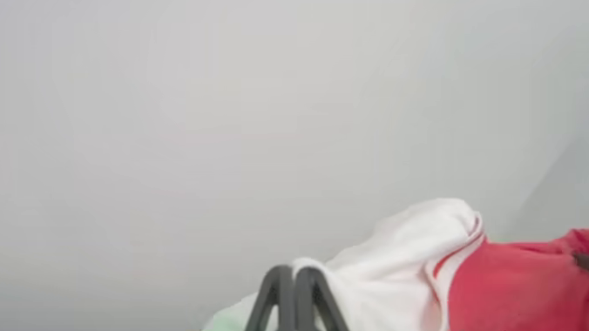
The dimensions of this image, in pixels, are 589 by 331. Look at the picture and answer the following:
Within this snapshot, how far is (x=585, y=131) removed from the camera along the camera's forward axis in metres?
0.63

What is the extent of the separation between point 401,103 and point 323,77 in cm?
10.4

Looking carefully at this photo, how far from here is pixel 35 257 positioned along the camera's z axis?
16.48 inches

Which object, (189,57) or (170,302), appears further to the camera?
(170,302)

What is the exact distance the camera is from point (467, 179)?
0.59 metres

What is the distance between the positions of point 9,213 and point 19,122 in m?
0.09

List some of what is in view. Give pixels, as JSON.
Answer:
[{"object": "white sleeve", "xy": [402, 276]}]

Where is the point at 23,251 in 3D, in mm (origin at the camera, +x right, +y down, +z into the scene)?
(-265, 83, 411)

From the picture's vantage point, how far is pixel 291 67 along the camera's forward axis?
42.8 cm

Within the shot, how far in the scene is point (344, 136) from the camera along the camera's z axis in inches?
19.16

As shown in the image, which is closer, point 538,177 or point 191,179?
point 191,179

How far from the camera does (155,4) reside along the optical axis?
1.185ft

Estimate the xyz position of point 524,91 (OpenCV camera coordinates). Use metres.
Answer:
(0.289, -0.093, 0.553)

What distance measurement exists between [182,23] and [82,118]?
0.398 feet

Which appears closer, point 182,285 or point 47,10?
point 47,10

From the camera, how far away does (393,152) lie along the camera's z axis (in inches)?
20.54

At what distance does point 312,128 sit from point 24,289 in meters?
0.34

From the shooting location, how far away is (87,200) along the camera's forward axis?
41.5 centimetres
